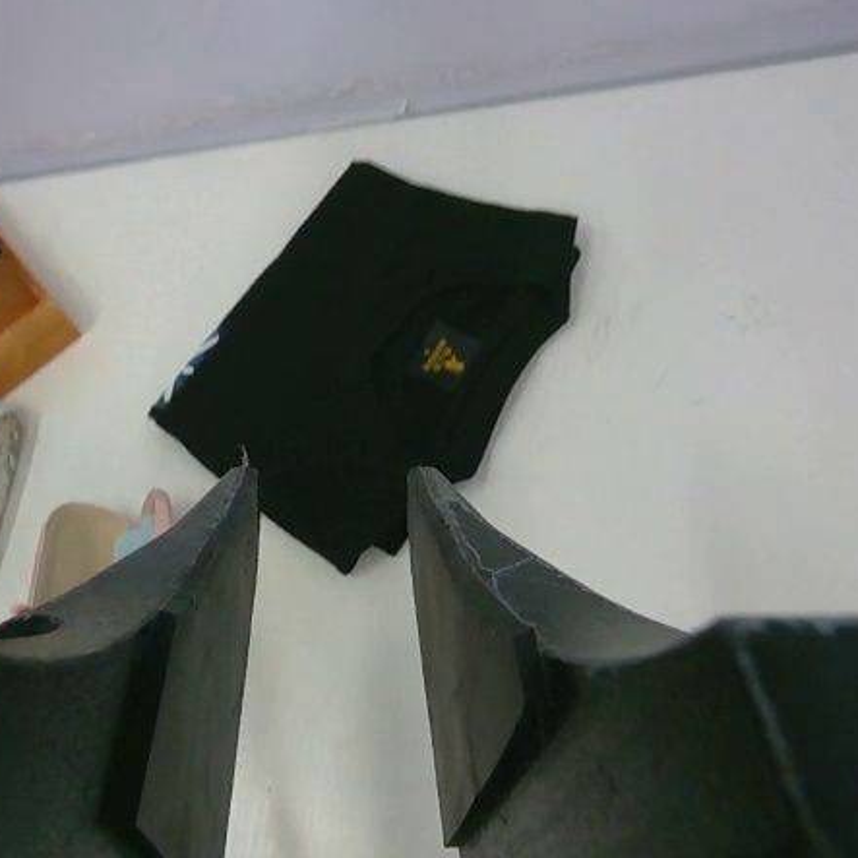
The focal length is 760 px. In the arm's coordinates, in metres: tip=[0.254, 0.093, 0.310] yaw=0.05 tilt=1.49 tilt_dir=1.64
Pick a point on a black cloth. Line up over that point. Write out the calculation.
Black cloth: at (370, 355)
Going straight down, the gripper lands at: (496, 743)
Error right in the picture ≈ -0.053 m
Error up in the picture ≈ 0.242 m
Picture right, in the arm's axes = (cos(yaw), sin(yaw)) = (cos(0.05), sin(0.05)) = (0.999, 0.050)
Picture up, in the arm's axes = (-sin(yaw), cos(yaw)) = (-0.050, 0.999)
Move = error right * picture right + error up * picture up = -0.053 * (0.999, 0.050) + 0.242 * (-0.050, 0.999) = (-0.065, 0.239) m
Target = tip + move = (0.254, 0.093) + (-0.065, 0.239) = (0.189, 0.332) m
Distance to move = sqrt((-0.065)^2 + 0.239^2) = 0.248 m
Lined up to begin with (within 0.02 m)? 0.248 >= 0.02, so no
